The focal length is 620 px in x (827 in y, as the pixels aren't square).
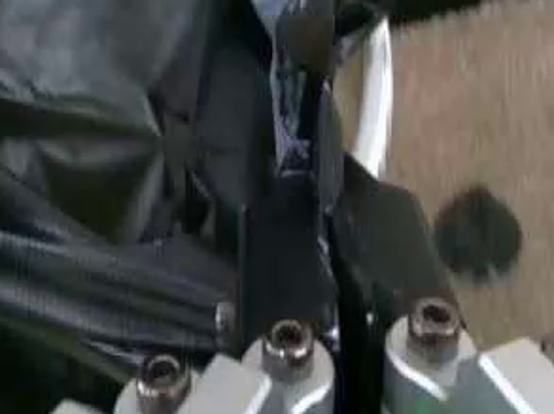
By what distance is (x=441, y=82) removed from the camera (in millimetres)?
544

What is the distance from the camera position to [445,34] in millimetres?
565

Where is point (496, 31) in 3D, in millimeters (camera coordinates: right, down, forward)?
(196, -118, 553)

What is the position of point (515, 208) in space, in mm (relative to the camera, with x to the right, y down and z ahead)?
(180, 1, 473)

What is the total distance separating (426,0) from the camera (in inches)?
22.34

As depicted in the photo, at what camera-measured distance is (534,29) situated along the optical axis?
1.781 feet

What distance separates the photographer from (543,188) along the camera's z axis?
1.555ft

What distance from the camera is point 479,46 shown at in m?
0.551

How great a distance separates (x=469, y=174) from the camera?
497 millimetres

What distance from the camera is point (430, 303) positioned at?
93 mm

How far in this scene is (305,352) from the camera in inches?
3.42
